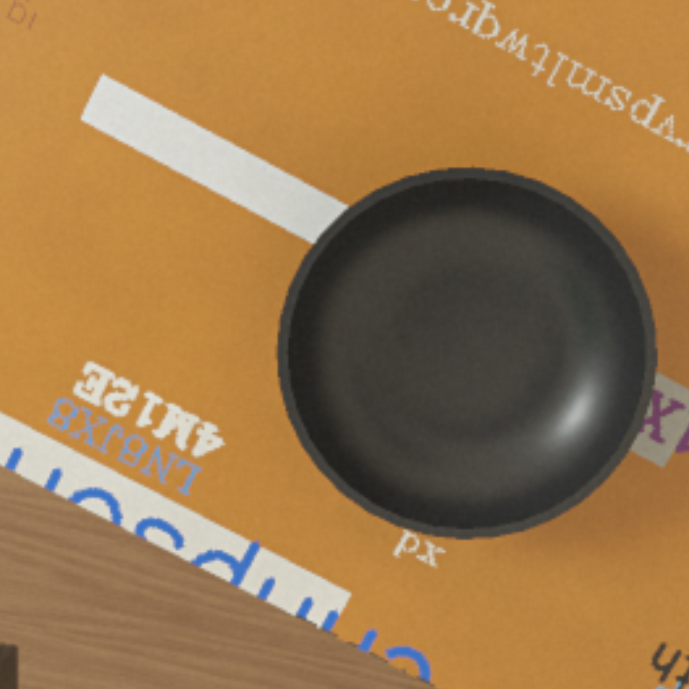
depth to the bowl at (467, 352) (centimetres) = 34.1
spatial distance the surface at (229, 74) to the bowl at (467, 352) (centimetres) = 10.4
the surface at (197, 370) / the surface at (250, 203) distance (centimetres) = 5.2
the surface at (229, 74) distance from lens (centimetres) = 33.5
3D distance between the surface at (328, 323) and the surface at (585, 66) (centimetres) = 10.2
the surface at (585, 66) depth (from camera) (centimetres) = 32.5
